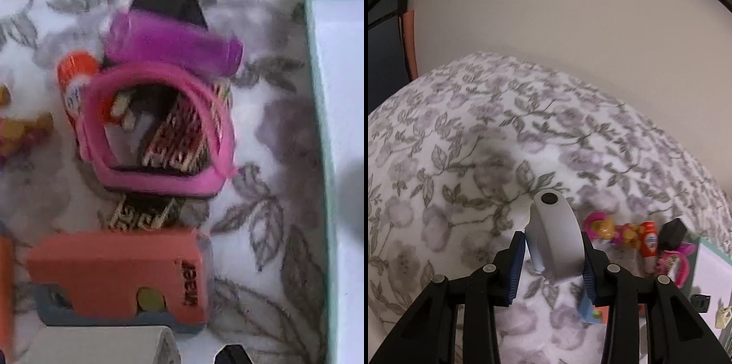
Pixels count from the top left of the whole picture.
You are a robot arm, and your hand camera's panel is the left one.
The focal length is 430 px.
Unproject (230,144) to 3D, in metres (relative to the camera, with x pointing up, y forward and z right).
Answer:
(0.013, 0.153, 0.017)

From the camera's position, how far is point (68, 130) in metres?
0.216

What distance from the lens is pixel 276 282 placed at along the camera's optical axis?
6.36 inches

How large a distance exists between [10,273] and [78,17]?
0.164 meters

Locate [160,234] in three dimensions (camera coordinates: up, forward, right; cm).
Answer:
(-1.8, 14.9, -0.7)

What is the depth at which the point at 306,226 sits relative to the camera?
168 mm

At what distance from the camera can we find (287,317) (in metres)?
0.155

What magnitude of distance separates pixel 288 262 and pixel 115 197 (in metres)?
0.081

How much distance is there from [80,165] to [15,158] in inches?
1.63

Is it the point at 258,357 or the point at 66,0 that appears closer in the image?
the point at 258,357

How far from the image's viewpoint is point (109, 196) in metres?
0.194

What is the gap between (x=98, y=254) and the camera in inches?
5.80

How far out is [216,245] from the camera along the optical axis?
173mm

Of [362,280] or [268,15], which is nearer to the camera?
[362,280]

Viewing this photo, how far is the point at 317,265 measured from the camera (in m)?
0.161

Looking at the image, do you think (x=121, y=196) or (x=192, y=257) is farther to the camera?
(x=121, y=196)

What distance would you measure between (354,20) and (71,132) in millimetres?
158
